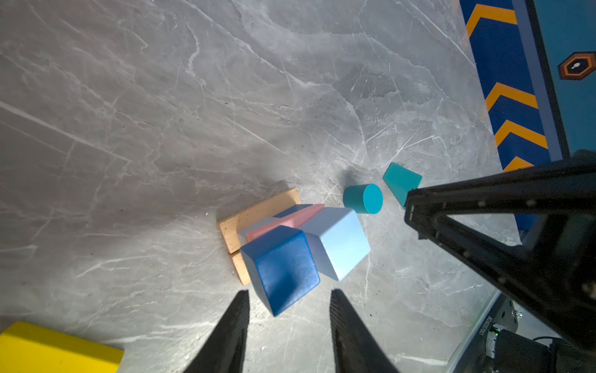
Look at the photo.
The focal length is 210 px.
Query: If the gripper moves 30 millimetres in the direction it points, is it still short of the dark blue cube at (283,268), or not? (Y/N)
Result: N
